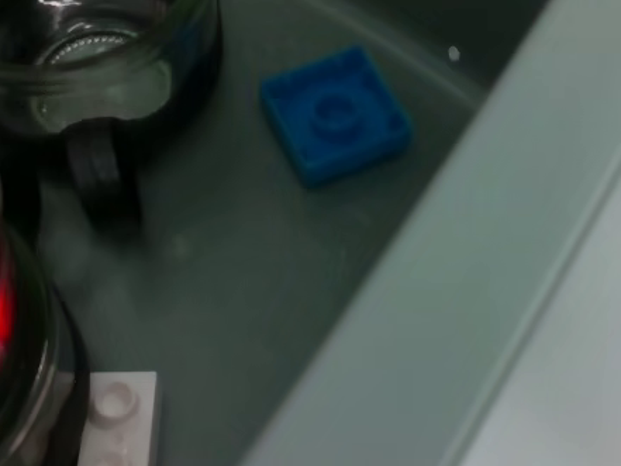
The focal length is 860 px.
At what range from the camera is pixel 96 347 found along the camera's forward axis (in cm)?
21.6

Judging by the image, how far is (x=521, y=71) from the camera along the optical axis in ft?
0.202

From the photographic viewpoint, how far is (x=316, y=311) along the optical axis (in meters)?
0.219

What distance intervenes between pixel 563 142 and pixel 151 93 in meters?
0.165

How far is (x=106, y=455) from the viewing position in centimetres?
19.1

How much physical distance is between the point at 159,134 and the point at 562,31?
6.69 inches

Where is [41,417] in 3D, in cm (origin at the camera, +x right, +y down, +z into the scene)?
(-5.2, 3.6, 16.7)

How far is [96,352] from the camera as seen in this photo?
215 millimetres

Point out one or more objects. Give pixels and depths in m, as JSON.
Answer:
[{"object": "small white two-stud brick", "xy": [117, 444], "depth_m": 0.193}, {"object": "flat blue square block", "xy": [334, 113], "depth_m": 0.239}]

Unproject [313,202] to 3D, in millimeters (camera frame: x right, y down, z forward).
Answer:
(1, -8, 234)

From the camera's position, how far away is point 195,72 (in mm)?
221

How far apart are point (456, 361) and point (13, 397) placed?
0.124 meters

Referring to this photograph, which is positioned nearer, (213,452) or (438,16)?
(213,452)

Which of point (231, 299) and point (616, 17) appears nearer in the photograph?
point (616, 17)

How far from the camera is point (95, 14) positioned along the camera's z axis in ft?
0.815

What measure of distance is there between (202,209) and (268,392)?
5.5 centimetres

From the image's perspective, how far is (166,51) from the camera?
0.682 feet
